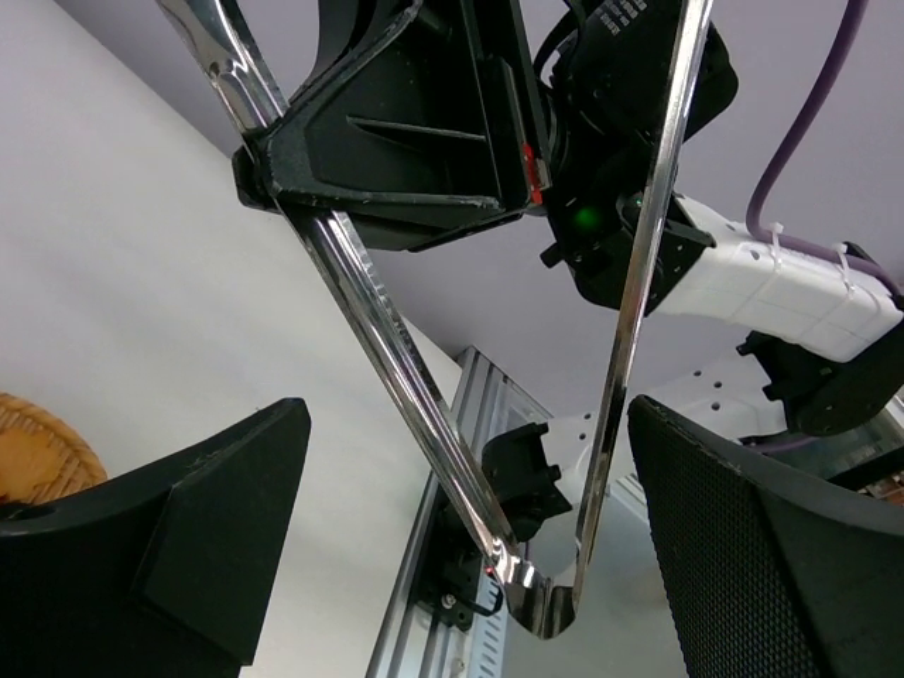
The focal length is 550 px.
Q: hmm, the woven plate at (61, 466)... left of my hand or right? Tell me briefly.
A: left
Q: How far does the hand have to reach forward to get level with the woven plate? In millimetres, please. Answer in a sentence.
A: I'd say 77 mm.
